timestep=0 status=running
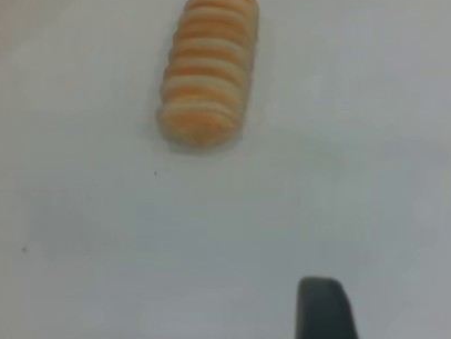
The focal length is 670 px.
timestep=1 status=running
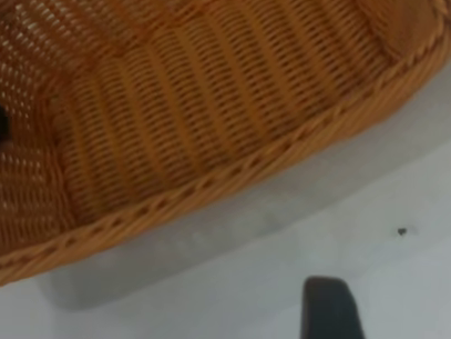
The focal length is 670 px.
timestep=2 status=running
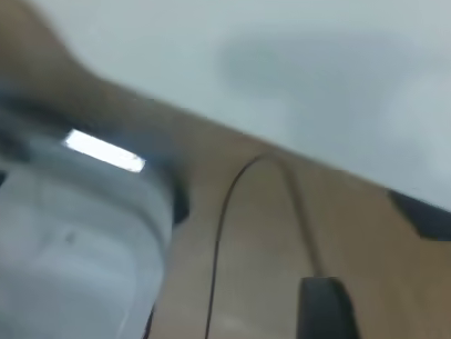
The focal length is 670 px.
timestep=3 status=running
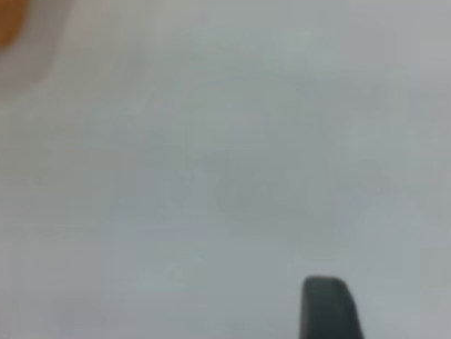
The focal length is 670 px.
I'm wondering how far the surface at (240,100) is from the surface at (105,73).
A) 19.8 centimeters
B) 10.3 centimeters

B

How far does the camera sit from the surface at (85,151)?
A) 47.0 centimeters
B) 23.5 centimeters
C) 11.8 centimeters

A

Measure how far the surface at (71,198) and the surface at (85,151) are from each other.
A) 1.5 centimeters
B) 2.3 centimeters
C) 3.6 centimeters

C

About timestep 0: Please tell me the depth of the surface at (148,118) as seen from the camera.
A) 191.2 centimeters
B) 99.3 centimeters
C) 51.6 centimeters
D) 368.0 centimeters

C

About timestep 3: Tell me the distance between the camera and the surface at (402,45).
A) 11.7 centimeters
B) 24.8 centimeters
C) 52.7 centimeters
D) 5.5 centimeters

C

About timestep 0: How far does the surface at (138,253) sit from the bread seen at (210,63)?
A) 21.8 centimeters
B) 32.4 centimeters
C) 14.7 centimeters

C

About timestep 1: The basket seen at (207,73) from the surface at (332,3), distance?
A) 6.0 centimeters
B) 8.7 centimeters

B

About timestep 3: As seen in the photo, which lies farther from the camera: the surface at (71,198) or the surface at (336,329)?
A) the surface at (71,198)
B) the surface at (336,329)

A

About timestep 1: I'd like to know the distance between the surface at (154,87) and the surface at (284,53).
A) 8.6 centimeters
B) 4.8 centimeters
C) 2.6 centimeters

A

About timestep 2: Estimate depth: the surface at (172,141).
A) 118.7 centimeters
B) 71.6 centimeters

A

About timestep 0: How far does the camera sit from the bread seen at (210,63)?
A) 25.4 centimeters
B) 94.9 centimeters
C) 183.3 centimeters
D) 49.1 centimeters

D

